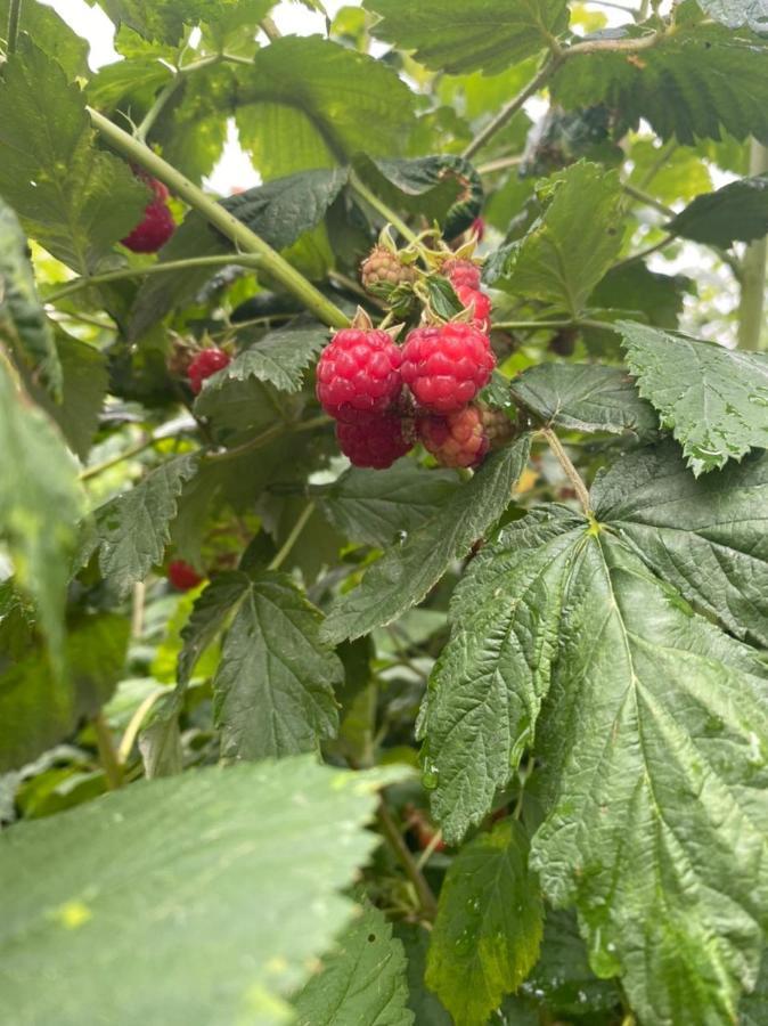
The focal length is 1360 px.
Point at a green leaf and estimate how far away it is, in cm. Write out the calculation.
Pixel: (429, 550)
Edges: (333, 641), (527, 454)
Span in pixels = sqrt((527 - 333)**2 + (641 - 454)**2) = 269 px
Physical span ~ 5.8 cm
Depth = focal length * physical span / span in pixels = 1360 * 5.8 / 269 = 29.3 cm
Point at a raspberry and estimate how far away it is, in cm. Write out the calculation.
Pixel: (447, 365)
Edges: (410, 388), (488, 340)
Span in pixels = sqrt((488 - 410)**2 + (388 - 340)**2) = 92 px
Physical span ~ 1.9 cm
Depth = focal length * physical span / span in pixels = 1360 * 1.9 / 92 = 28.1 cm
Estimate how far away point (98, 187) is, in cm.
31.2
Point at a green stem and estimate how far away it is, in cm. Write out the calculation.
Pixel: (221, 221)
Edges: (89, 110), (346, 324)
Span in pixels = sqrt((346 - 89)**2 + (324 - 110)**2) = 334 px
Physical span ~ 8.0 cm
Depth = focal length * physical span / span in pixels = 1360 * 8.0 / 334 = 32.6 cm
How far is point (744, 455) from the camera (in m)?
0.278
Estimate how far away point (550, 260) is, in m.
0.316
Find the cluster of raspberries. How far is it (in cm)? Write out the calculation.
Pixel: (426, 379)
Edges: (340, 440), (488, 326)
Span in pixels = sqrt((488 - 340)**2 + (440 - 326)**2) = 187 px
Physical span ~ 4.1 cm
Depth = focal length * physical span / span in pixels = 1360 * 4.1 / 187 = 29.8 cm
